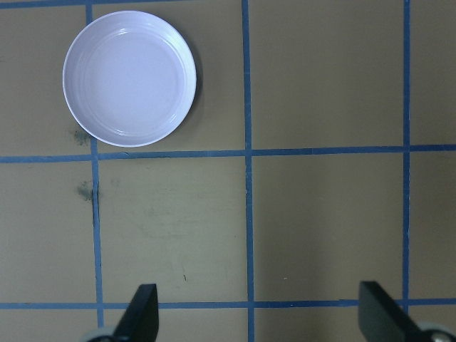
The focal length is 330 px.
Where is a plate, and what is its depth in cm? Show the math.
Location: (130, 73)
Edge pixels: (63, 78), (196, 78)
Apparent size = 196 - 63 = 133 px
Real size ≈ 19.7 cm
Depth = focal length · real size / apparent size = 330 · 19.7 / 133 = 48.9 cm
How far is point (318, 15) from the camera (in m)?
0.495
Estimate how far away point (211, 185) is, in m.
0.510
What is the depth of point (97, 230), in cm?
51.8
